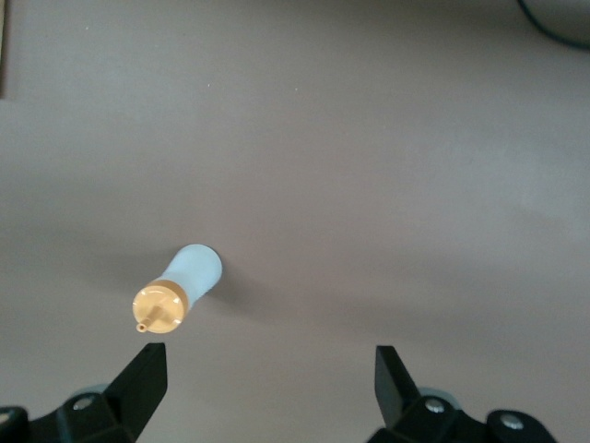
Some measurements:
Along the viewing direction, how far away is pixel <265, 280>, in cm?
Maybe 52.4 cm.
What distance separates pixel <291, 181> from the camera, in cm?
It's about 50.2 cm away.
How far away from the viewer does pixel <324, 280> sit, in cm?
I'd estimate 52.4 cm.
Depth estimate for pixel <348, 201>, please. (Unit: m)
It's roughly 0.506 m from the lens.
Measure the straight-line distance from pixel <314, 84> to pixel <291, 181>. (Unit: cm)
It comes to 13.4 cm.
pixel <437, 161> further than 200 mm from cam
yes
